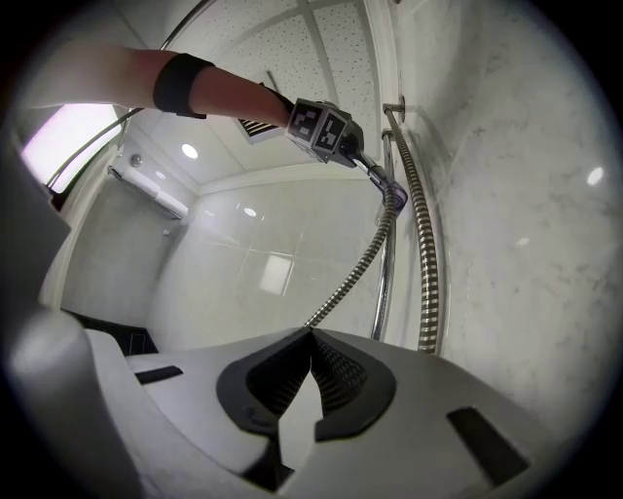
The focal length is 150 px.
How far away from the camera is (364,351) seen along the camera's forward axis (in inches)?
2.80

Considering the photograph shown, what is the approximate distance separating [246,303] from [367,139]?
2.584 feet

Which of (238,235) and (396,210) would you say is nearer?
(396,210)

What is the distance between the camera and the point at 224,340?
0.49 m

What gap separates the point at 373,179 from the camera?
244 mm

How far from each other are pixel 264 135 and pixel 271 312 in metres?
0.74

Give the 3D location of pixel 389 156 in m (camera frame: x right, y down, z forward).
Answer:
(0.192, -0.240, 0.304)

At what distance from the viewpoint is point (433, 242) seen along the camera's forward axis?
0.406 feet

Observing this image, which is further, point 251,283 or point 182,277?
point 182,277

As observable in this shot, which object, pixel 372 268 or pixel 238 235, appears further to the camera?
pixel 238 235

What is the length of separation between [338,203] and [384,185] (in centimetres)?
36.4

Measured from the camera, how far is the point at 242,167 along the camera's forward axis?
2.486 feet

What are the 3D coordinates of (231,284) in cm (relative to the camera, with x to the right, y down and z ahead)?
(-35.3, 13.6, 57.8)

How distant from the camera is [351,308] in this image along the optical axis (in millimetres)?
414

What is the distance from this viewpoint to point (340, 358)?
7.1cm

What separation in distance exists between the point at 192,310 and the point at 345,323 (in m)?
0.74

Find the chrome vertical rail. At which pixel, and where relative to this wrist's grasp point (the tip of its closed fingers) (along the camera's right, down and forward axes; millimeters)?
(381, 292), offset (104, 5, 89)

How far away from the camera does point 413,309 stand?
0.573 feet
